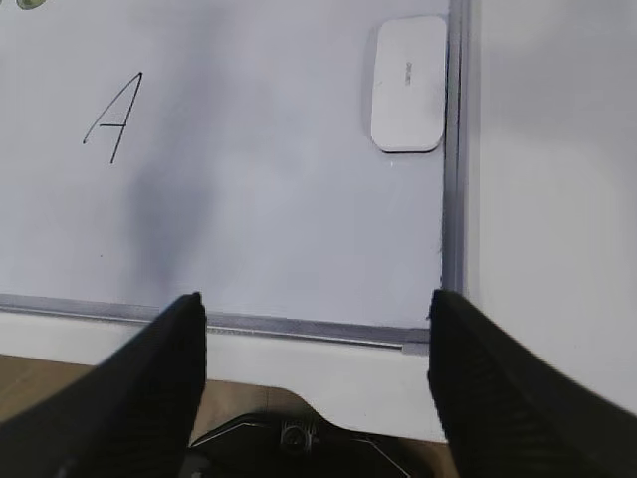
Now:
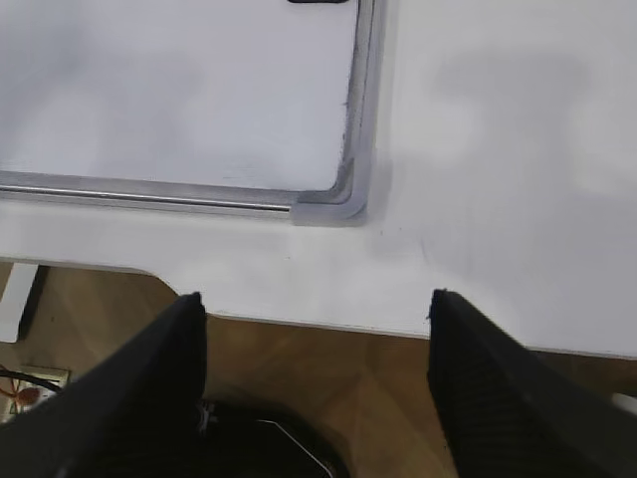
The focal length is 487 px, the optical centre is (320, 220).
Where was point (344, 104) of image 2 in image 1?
[439, 250]
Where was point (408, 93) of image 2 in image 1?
[494, 234]
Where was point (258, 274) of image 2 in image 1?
[376, 399]
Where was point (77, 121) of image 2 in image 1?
[222, 265]
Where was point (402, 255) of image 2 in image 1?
hidden
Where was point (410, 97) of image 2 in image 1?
[496, 238]
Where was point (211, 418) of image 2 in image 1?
[314, 440]
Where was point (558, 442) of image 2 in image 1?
on the gripper
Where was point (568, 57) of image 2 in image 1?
out of view
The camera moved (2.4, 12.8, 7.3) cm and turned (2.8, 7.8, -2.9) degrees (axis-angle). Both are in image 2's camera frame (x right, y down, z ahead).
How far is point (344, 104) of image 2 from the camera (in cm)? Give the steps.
Same point in image 1: (439, 250)
Lens distortion: small
With the camera's turn undone = (439, 250) rotated by (-2.8, -7.8, 2.9) degrees = (369, 277)
Disparity in y = 277 - 104 = 173 px
Pixels from centre = 277 - 220 = 57 px
Depth = (focal length * move down - pixels from centre * move ahead) / disparity = (487 * 12.8 - 57 * 7.3) / 173 = (6233.6 - 416.1) / 173 = 5817.5 / 173 = 33.6 cm
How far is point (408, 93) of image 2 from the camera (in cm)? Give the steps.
Same point in image 1: (494, 234)
Lens distortion: small
With the camera's turn undone = (494, 234) rotated by (-2.8, -7.8, 2.9) degrees = (421, 264)
Disparity in y = 264 - 93 = 171 px
Pixels from centre = 264 - 220 = 44 px
Depth = (focal length * move down - pixels from centre * move ahead) / disparity = (487 * 12.8 - 44 * 7.3) / 171 = (6233.6 - 321.2) / 171 = 5912.4 / 171 = 34.6 cm
